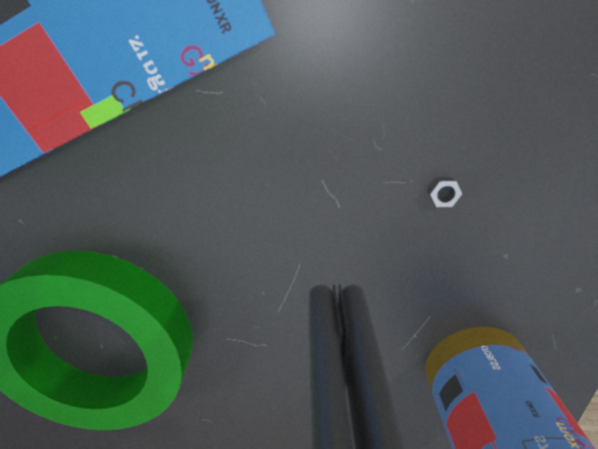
Query: Are you pointing at point (281, 282) closely enough that the miss is under 1.1 in? Return a boolean.
Result: false
Query: How does the arm need to move the fingertips, in the gripper frame, to reach the nut? Round it. Use a full sentence.
Result: The TCP reaches the nut after a tool-frame translation of 2 in to the right, 0 in up and 3 in forward.
Query: Along the viewing direction, how far away is the roll of tape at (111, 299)? Round it. Use a full sentence.
Result: The roll of tape has a depth from the camera of 7 in.
Query: Should the end effector go left or right so it's aligned with point (590, 236)? Use a full sentence.
Result: Point (590, 236) lies to the gripper's right.
Query: camera to point (590, 236) distance pls
Round it. Use a full sentence.
Result: The range from the camera to point (590, 236) is 8 in.
Query: alignment move for point (72, 412)? Round it. Use a full sentence.
Result: The alignment correction needed for point (72, 412) in the gripper's frame is 6 in to the left and 5 in down.
